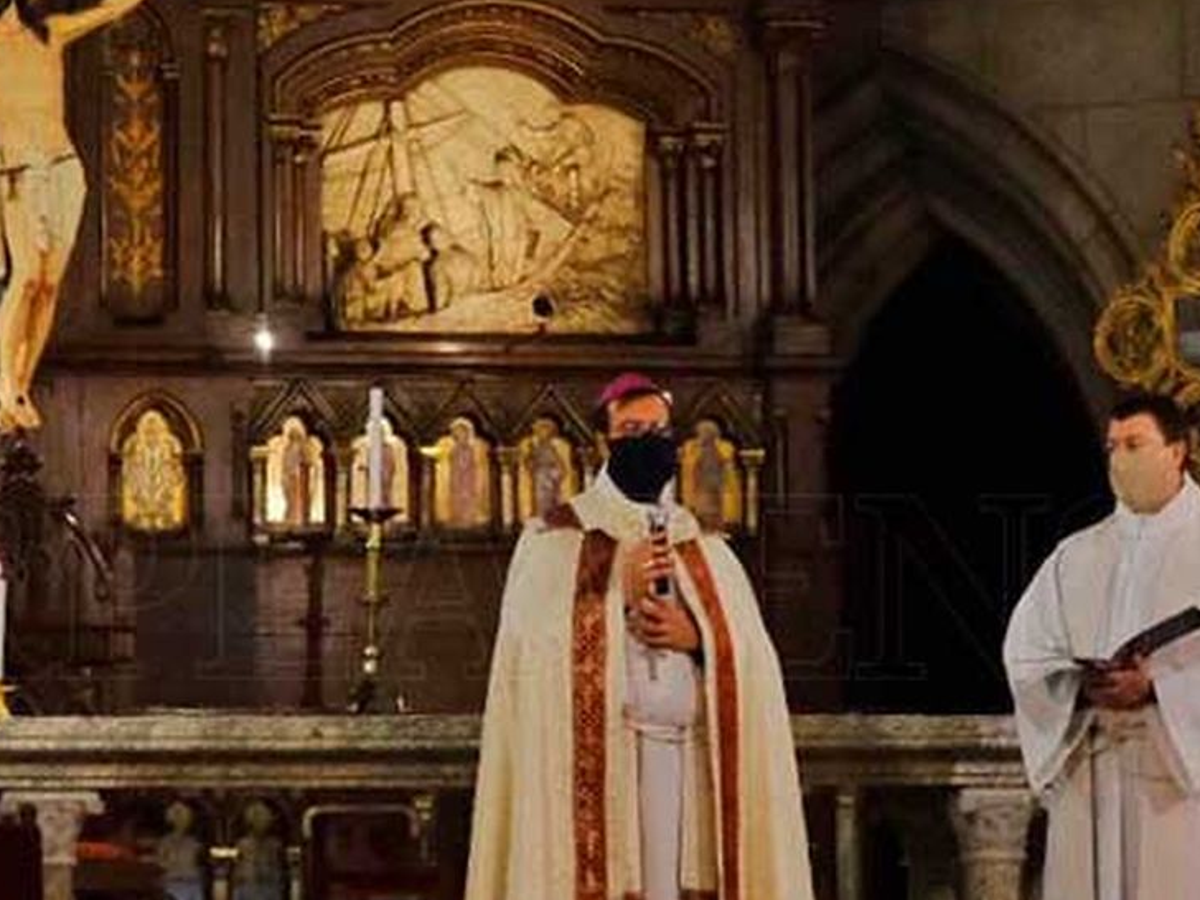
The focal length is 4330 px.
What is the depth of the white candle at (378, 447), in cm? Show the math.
Opposite edges: (374, 385), (381, 510)
Real size ~ 38.8 cm
Size in the image = sqrt((381 - 374)**2 + (510 - 385)**2) = 125 px
Depth = focal length * real size / size in the image = 4330 * 38.8 / 125 = 1344.0 cm
